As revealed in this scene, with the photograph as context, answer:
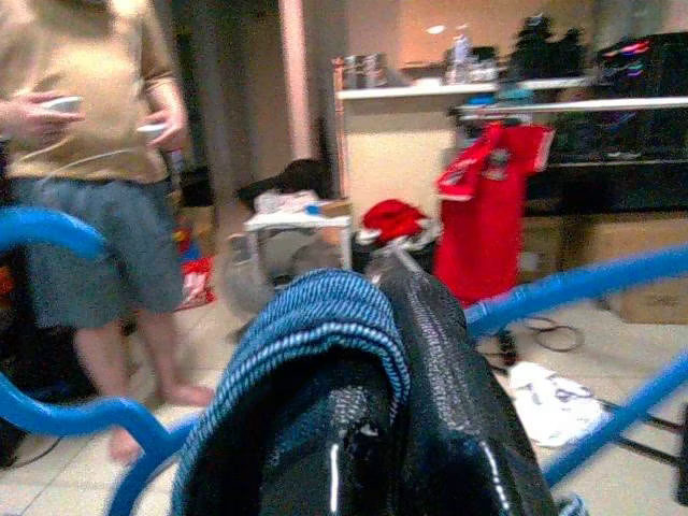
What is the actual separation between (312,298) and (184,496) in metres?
0.034

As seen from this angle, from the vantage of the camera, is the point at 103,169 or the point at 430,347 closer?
the point at 430,347

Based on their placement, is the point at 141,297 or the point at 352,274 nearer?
the point at 352,274

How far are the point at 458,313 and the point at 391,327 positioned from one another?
0.019 m

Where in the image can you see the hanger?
(65, 414)

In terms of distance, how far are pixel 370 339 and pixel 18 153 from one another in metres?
1.204

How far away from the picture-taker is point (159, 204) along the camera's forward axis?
1.166 m

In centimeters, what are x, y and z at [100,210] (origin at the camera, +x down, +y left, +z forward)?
(-10.4, 58.7, 104.3)

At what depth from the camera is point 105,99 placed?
1.002m

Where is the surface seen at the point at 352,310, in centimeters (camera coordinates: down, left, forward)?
(0.8, -0.1, 6.5)

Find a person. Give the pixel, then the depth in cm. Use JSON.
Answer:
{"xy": [97, 161], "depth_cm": 102.8}

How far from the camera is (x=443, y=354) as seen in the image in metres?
0.064

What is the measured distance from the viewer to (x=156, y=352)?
49.89 inches

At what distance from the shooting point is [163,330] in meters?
1.257

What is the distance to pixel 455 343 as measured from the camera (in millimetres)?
67

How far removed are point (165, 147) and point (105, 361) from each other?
60.1 cm

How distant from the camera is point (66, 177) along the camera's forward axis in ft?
3.306

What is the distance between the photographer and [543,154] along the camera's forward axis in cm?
106.8
